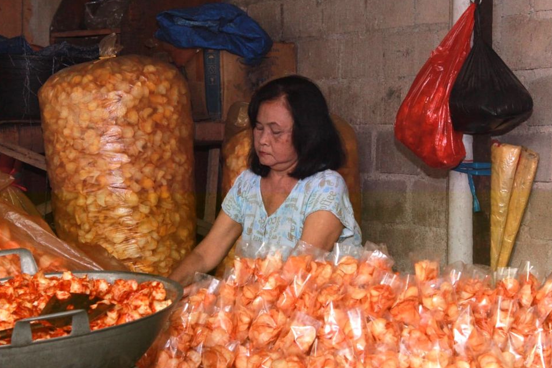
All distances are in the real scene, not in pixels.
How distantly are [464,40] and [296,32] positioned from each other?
50.9 inches

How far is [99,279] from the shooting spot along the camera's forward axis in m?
1.37

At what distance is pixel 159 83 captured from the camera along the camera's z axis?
3147mm

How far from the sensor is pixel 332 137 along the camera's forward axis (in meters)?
2.74

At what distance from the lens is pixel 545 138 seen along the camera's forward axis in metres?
2.88

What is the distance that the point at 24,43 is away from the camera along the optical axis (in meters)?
3.55

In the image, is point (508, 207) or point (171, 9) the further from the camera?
point (171, 9)

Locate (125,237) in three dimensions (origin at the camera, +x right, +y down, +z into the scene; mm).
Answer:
(-654, 233, 3075)

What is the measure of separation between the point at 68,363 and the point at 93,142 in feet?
6.95

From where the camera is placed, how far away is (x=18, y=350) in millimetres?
963

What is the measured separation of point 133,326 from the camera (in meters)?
1.08

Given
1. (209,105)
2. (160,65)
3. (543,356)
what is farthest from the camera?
(209,105)

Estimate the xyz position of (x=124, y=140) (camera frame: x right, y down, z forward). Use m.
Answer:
(-0.65, -0.19, 3.04)

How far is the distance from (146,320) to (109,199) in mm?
2028

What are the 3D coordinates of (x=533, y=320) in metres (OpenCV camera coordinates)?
(0.53, 0.28, 1.46)

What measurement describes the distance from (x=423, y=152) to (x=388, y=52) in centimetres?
76

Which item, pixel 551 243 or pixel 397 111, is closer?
pixel 551 243

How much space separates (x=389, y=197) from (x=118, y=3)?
1.98 metres

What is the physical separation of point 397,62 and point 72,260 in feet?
6.45

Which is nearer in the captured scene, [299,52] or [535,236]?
[535,236]

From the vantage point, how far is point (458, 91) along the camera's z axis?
2.76 m

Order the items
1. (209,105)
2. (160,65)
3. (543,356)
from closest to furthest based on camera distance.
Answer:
1. (543,356)
2. (160,65)
3. (209,105)

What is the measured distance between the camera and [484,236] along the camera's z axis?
3.02m
